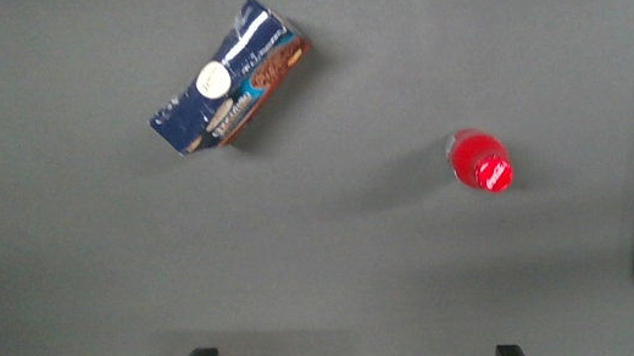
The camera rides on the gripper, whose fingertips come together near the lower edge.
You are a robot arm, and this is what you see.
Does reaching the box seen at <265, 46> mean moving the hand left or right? Left
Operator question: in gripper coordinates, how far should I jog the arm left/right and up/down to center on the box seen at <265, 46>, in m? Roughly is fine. Left by 0.10 m, then up by 0.14 m
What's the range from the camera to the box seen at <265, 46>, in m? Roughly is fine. About 0.43 m
